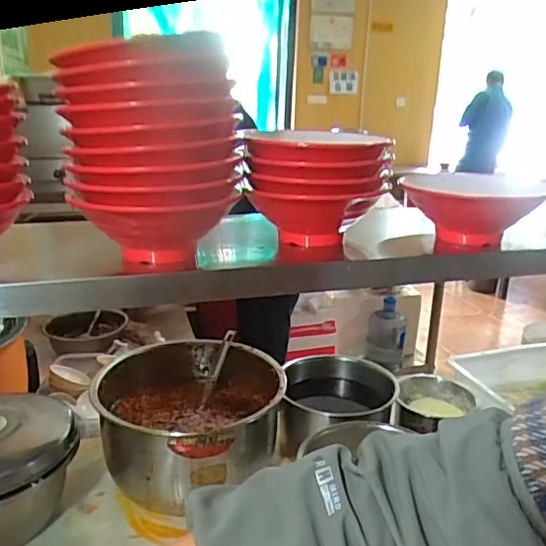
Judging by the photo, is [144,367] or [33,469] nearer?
[33,469]

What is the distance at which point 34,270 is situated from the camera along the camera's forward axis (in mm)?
716

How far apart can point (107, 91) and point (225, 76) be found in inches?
6.10

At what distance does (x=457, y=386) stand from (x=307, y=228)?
0.47 metres

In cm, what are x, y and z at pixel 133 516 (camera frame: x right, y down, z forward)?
(-19.7, 34.5, 80.8)

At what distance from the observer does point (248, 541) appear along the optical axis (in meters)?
0.32

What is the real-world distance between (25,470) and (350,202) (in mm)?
512

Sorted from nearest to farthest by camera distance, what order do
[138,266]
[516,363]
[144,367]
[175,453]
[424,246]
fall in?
[138,266] < [175,453] < [424,246] < [144,367] < [516,363]

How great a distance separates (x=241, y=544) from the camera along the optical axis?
1.032 ft

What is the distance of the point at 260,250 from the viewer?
76.4cm

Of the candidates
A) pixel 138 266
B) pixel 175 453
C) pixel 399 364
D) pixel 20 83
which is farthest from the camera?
pixel 399 364

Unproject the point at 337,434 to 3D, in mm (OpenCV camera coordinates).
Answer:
(93, 231, 820)

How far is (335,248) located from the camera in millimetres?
761

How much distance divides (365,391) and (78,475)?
51.1cm

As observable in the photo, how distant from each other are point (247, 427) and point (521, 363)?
0.65m

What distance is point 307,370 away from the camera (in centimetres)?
102.8

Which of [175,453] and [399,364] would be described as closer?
[175,453]

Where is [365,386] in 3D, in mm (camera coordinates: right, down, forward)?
(169, 209, 1052)

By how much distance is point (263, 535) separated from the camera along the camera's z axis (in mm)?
319

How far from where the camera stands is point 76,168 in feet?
1.98

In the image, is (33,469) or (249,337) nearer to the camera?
(33,469)

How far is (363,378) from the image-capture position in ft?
3.40

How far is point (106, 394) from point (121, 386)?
3.1 cm
